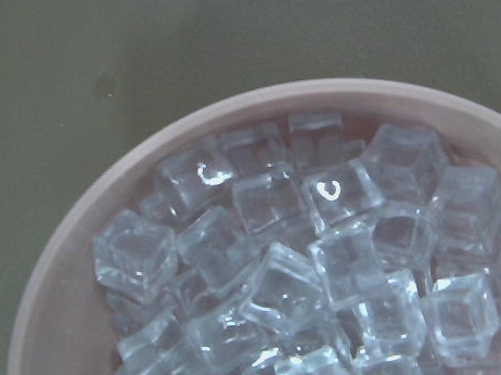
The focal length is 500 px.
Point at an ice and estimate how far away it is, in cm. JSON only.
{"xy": [136, 263], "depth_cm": 17.9}
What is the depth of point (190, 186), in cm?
18.0
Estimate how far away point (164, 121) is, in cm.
24.0
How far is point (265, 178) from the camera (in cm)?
18.4
